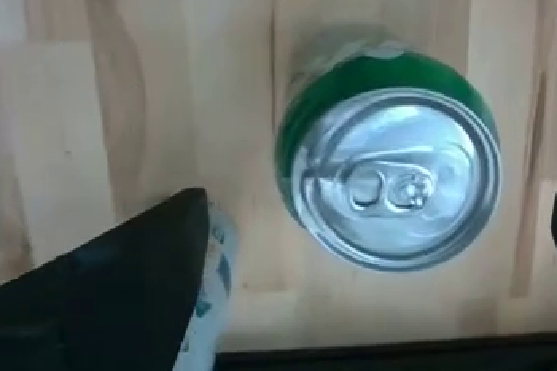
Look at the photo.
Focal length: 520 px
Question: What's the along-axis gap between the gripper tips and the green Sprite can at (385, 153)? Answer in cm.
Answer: 2.5

